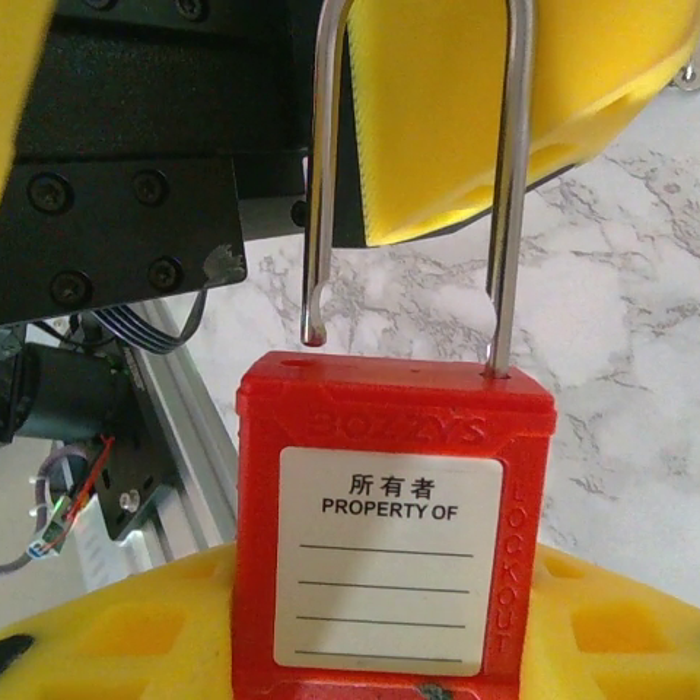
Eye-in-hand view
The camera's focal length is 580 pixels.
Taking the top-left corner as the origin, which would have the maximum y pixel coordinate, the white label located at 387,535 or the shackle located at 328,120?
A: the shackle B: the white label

B: the white label

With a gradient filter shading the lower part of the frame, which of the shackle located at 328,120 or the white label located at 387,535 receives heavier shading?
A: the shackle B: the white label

B: the white label

